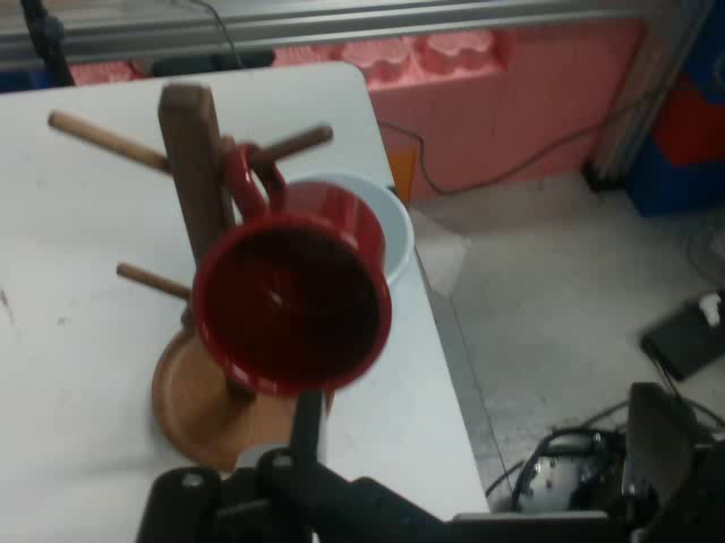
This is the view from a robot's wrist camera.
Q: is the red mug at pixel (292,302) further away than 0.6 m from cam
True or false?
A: false
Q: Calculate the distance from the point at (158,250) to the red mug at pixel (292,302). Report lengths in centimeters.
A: approx. 25.6 cm
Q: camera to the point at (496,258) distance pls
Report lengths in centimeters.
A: approx. 134.7 cm
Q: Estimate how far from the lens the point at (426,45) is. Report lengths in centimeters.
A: approx. 115.7 cm
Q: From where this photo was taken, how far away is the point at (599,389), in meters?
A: approx. 1.197 m
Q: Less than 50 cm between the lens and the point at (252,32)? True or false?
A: false
